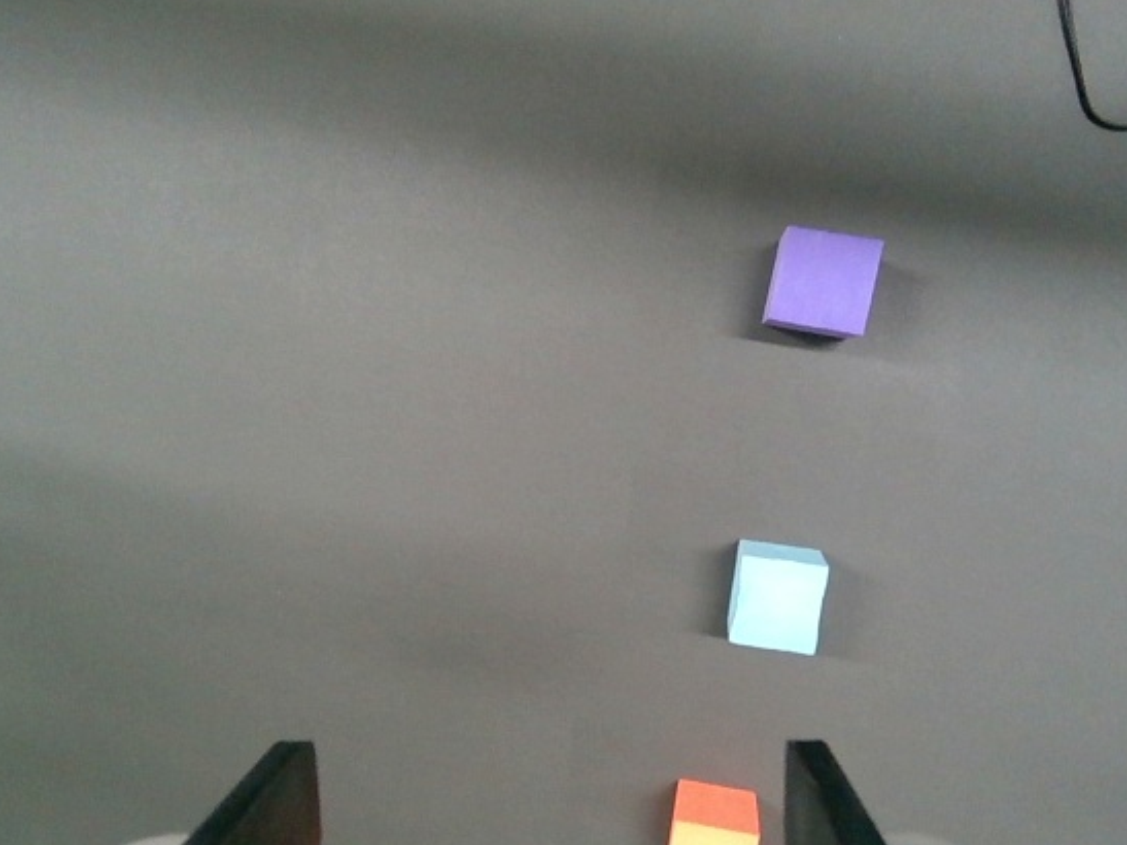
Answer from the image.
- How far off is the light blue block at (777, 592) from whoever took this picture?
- 21.0 inches
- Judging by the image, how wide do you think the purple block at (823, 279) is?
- 2.5 inches
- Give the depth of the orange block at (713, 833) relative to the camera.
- 22.6 inches
